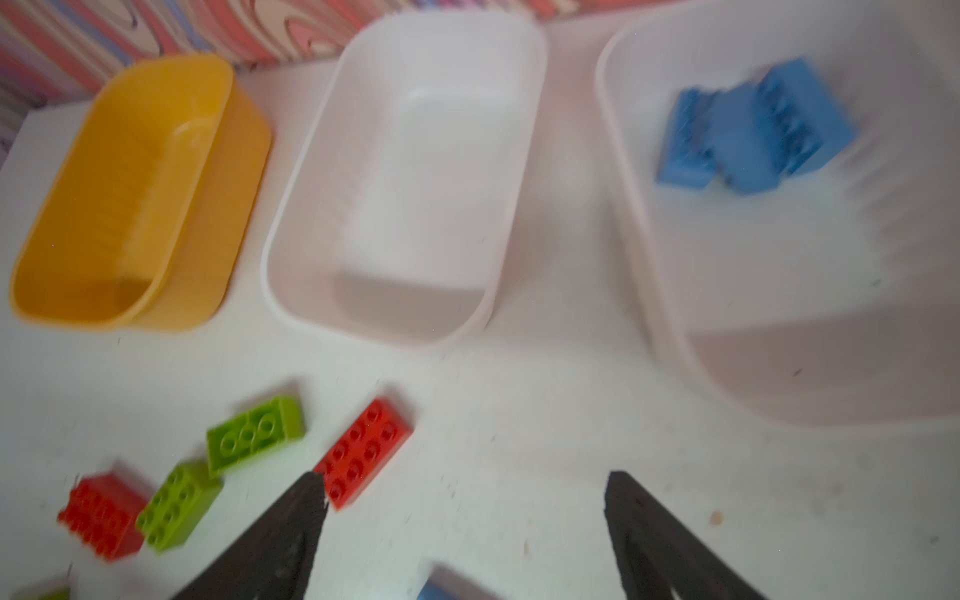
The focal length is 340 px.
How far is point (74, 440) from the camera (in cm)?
30.1
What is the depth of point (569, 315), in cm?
23.9
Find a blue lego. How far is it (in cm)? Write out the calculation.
Location: (815, 126)
Endpoints: (766, 75), (826, 162)
Size in pixels = √((826 - 766)² + (162 - 75)²) = 106 px
True size ≈ 6.5 cm
Distance = focal length · true size / size in pixels = 340 · 6.5 / 106 = 20.8 cm
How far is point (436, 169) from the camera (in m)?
0.292
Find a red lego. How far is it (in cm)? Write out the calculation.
Location: (378, 432)
Endpoints: (341, 437), (379, 470)
Size in pixels = √((379 - 341)² + (470 - 437)²) = 50 px
True size ≈ 3.4 cm
Distance = focal length · true size / size in pixels = 340 · 3.4 / 50 = 23.1 cm
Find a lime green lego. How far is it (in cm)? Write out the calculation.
Location: (175, 511)
Endpoints: (158, 490), (199, 521)
Size in pixels = √((199 - 158)² + (521 - 490)²) = 51 px
True size ≈ 3.6 cm
Distance = focal length · true size / size in pixels = 340 · 3.6 / 51 = 24.0 cm
